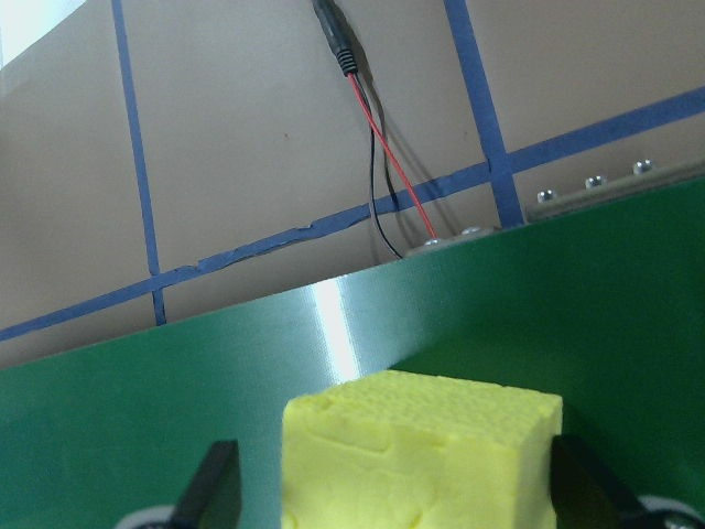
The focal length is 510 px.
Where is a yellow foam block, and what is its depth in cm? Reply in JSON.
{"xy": [392, 449], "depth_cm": 12.3}
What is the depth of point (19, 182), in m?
0.44
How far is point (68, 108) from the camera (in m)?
0.41
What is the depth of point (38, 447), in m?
0.30
